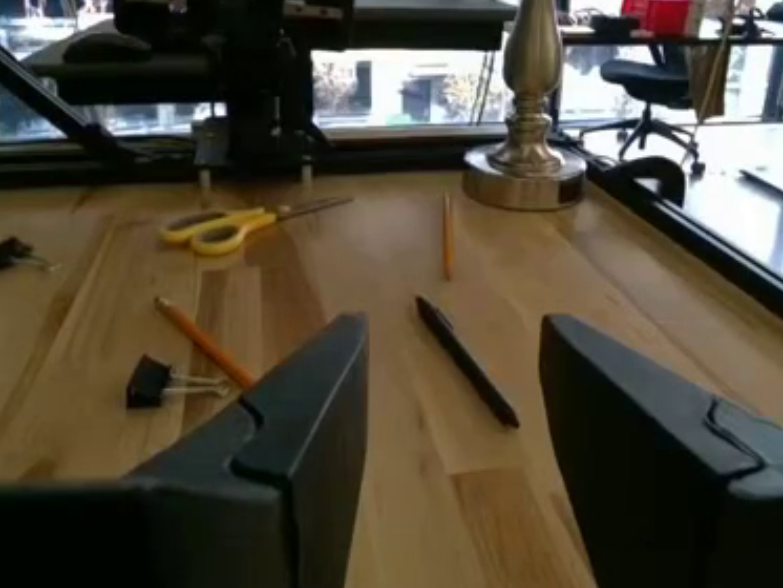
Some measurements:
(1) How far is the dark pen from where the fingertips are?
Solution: 0.341 m
